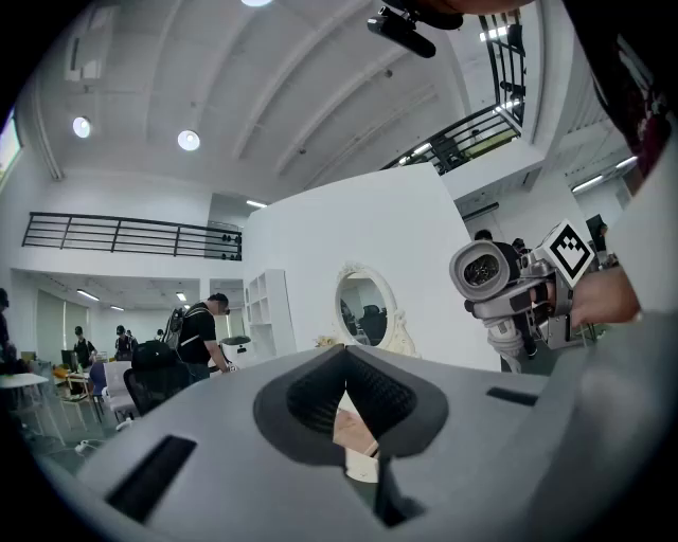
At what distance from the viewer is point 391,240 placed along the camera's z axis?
1049mm

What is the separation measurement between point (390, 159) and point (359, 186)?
4.920m

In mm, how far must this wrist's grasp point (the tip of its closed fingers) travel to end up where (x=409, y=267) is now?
948

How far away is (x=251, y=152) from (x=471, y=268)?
19.303 feet

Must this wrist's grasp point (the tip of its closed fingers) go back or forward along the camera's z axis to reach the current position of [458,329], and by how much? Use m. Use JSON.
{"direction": "forward", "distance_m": 0.626}

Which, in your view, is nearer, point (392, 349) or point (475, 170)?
point (392, 349)

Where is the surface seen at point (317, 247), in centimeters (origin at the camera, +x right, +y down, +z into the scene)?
(-22.9, -20.5, 156.4)

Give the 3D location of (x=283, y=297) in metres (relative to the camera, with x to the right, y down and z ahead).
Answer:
(-0.692, 0.369, 1.861)

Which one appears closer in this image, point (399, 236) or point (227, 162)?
point (399, 236)

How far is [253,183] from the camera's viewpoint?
4370 mm

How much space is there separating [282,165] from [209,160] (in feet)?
7.527

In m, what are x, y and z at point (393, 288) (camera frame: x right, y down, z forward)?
(0.350, 0.137, 1.018)

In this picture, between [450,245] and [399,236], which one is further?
[399,236]

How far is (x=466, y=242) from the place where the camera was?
0.737 meters

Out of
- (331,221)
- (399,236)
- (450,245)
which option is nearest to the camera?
(450,245)

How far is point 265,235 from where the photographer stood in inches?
100.06

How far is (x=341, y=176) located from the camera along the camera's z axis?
5.314m

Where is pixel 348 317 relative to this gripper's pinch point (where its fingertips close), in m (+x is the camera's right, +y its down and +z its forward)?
(0.053, 0.342, 1.135)

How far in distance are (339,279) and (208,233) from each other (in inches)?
157.29

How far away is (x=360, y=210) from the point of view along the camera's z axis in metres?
1.236

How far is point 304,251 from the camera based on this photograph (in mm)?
1706

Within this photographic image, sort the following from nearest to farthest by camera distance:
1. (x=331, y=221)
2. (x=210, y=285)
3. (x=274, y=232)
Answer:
(x=331, y=221)
(x=274, y=232)
(x=210, y=285)

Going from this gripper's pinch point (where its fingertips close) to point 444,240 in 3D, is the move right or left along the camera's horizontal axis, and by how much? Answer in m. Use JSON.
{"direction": "right", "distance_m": 0.590}

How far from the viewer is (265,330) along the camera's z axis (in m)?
2.083

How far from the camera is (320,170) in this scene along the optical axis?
17.415 feet

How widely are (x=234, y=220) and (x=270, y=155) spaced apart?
101.93 inches

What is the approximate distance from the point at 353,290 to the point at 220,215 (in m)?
5.622
